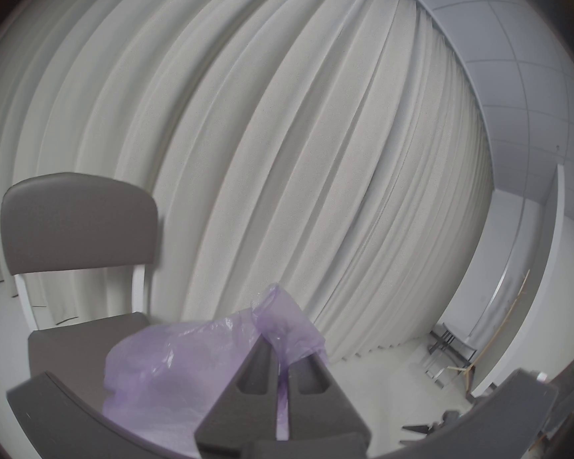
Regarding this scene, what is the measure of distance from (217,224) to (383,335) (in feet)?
5.323

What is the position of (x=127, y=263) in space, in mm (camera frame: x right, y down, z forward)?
(-409, 82, 331)

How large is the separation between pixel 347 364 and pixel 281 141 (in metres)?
1.544

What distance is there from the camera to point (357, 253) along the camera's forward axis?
0.746 metres

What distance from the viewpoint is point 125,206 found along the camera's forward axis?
0.294 meters

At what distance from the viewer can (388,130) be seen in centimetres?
61.7

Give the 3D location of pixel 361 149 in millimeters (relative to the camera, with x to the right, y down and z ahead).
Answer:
(309, -332, 648)

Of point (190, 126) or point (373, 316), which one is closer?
point (190, 126)

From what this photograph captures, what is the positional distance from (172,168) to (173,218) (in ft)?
0.484

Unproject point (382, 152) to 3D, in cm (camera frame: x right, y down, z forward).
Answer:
(42.2, -34.0, 66.7)

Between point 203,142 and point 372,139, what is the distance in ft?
2.103

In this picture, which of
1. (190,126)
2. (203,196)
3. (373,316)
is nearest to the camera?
(190,126)

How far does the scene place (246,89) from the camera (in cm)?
44.0

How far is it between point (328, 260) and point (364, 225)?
0.208 metres

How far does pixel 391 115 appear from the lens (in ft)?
1.989

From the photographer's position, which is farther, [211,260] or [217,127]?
[211,260]

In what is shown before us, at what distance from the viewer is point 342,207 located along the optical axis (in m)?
0.676

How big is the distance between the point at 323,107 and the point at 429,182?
2.624ft

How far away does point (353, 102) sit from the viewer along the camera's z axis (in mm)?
537

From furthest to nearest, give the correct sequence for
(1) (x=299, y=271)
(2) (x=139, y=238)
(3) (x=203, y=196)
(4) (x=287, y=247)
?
1. (1) (x=299, y=271)
2. (4) (x=287, y=247)
3. (3) (x=203, y=196)
4. (2) (x=139, y=238)

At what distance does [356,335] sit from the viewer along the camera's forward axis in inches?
39.47

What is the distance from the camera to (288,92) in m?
0.484
